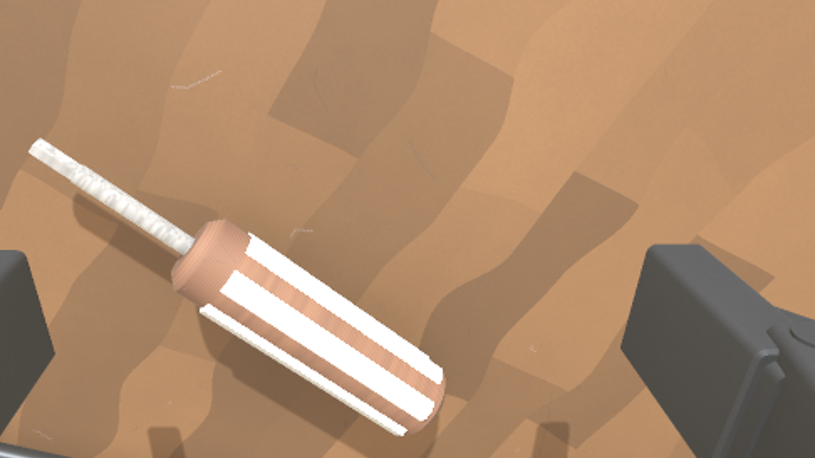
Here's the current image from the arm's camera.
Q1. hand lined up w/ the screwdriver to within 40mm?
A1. Yep.

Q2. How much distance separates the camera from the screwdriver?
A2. Around 124mm.

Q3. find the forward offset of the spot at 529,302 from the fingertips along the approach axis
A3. Around 43mm.

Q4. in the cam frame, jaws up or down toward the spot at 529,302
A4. Down.

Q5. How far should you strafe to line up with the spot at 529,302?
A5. Right: 51mm.

